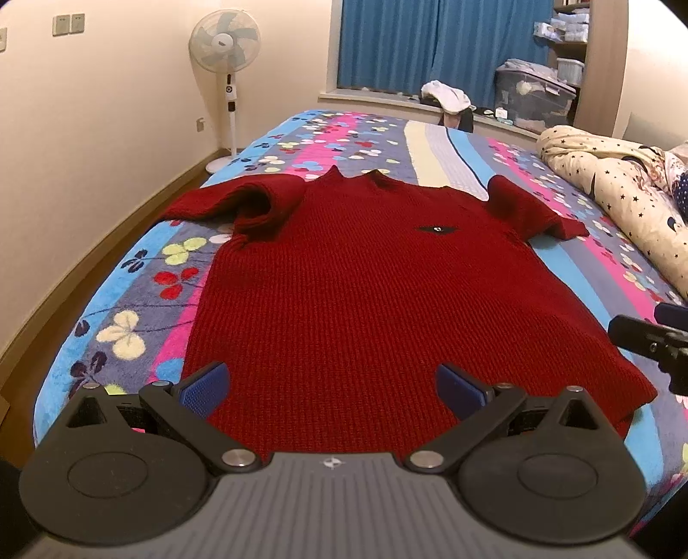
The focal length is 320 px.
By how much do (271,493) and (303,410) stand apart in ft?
0.646

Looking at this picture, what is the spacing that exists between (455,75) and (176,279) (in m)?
2.755

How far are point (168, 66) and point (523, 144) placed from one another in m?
2.315

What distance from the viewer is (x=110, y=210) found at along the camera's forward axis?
117.5 centimetres

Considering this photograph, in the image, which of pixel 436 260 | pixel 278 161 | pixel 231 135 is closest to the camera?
pixel 436 260

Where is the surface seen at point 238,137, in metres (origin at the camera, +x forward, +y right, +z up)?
(2.058, -0.692, 1.080)

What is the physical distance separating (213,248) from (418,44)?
8.701 feet

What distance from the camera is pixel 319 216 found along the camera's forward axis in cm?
49.4

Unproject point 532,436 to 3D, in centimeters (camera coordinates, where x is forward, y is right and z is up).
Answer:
(6.0, 4.7, -3.6)

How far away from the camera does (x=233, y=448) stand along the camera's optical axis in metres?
0.063

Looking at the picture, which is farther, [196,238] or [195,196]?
[195,196]

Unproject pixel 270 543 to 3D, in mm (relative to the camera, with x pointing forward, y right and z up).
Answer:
(38, -10, -40)

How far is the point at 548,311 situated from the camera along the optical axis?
0.340m

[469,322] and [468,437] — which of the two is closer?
[468,437]

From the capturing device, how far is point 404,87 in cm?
227.1

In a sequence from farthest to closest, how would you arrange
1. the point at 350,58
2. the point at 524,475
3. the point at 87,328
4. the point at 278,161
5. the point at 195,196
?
the point at 350,58
the point at 278,161
the point at 195,196
the point at 87,328
the point at 524,475

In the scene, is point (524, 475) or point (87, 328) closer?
point (524, 475)

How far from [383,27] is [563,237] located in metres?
2.465

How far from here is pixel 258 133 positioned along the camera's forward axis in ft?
6.713

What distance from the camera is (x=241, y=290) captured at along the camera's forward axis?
333 millimetres

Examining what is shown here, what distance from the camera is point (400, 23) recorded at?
1.914 meters

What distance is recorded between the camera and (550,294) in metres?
0.376

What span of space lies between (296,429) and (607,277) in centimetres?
64.5
